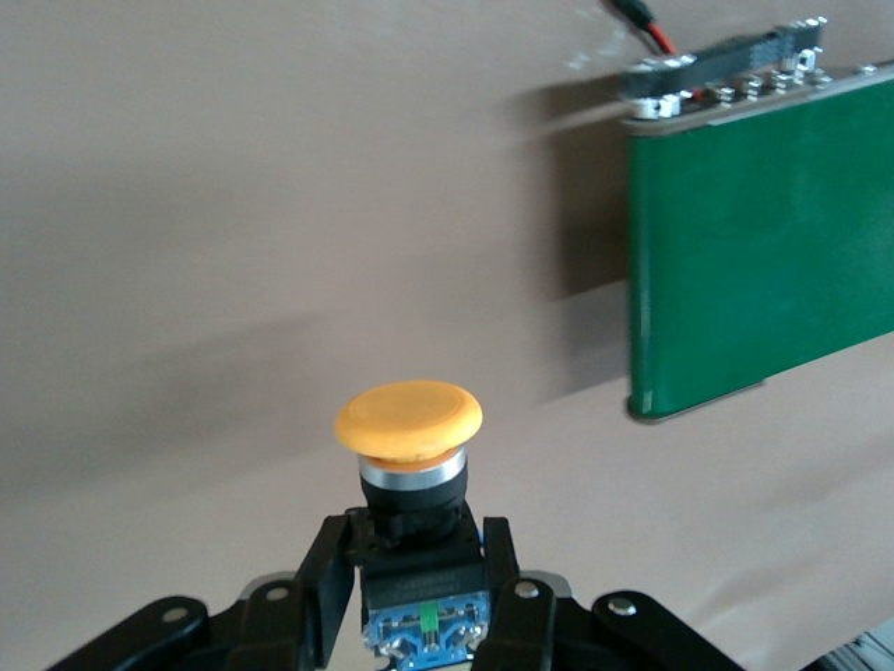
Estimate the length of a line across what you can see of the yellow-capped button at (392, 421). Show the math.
Physical span ≈ 3.8 cm
Edge pixels: (337, 421), (481, 421)
Apparent span = 481 - 337 = 144 px
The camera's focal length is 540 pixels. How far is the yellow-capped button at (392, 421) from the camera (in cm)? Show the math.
Depth = focal length * physical span / apparent span = 540 * 3.8 / 144 = 14.2 cm
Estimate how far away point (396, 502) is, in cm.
13.7
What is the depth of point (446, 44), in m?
0.243
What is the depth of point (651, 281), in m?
0.257
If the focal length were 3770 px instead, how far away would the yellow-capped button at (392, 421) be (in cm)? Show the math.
Depth = focal length * physical span / apparent span = 3770 * 3.8 / 144 = 99.5 cm
